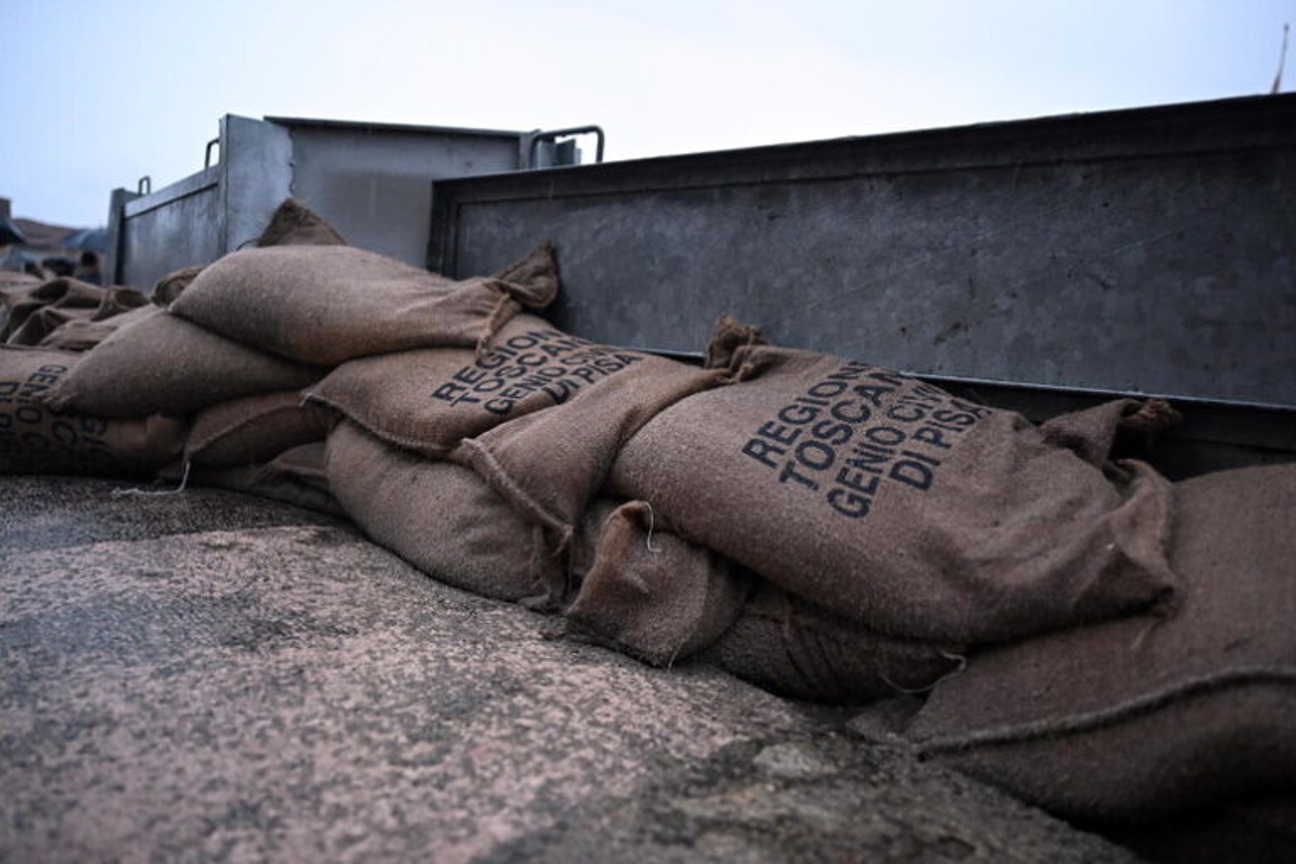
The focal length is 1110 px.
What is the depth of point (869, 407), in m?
1.193
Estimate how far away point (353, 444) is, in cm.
141.6
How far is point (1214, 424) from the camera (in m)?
1.245
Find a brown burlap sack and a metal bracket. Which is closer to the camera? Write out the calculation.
Brown burlap sack: at (900, 503), depth ≈ 108.4 cm
Metal bracket: at (564, 135), depth ≈ 210.9 cm
Depths: 108.4 < 210.9
Closer: brown burlap sack
